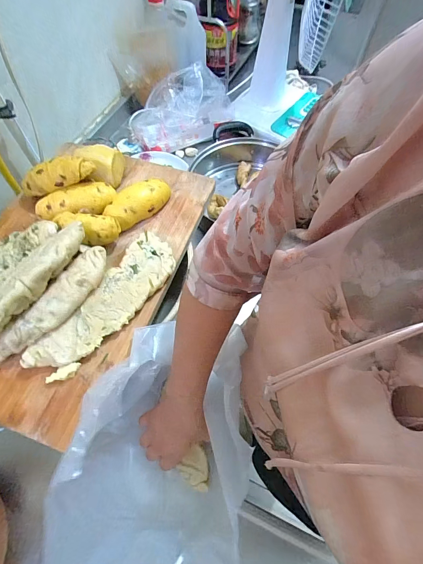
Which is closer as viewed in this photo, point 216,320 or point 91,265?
point 216,320

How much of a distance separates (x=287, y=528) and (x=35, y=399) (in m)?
0.40

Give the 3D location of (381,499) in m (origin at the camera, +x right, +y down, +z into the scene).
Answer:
(0.087, 0.112, 0.149)

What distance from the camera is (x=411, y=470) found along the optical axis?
0.467 ft

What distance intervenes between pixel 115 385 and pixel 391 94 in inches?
12.30

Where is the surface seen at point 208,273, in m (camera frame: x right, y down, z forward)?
(-0.003, -0.008, 0.299)

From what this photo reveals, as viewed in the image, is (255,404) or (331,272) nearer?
(331,272)

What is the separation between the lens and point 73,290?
0.37 meters

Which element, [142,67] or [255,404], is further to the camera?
[142,67]

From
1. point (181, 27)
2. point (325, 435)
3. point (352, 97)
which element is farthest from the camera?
point (181, 27)

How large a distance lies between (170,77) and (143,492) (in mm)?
872

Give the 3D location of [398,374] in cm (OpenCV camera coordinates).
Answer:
(10.2, 5.1, 15.9)

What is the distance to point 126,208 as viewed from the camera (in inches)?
17.76

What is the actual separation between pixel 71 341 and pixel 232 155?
1.945 feet

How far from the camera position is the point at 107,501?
40.4cm

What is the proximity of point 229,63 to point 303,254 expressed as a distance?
1.02m

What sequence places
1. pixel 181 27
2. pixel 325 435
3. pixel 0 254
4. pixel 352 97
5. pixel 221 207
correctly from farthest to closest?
pixel 181 27 > pixel 221 207 > pixel 0 254 > pixel 325 435 > pixel 352 97

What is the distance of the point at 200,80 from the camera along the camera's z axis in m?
0.70

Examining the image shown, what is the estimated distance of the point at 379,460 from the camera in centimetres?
15.5

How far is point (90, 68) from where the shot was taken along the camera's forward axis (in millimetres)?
764

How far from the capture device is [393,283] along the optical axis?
0.487 feet

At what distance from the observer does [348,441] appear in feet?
0.56

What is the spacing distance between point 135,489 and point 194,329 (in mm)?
283
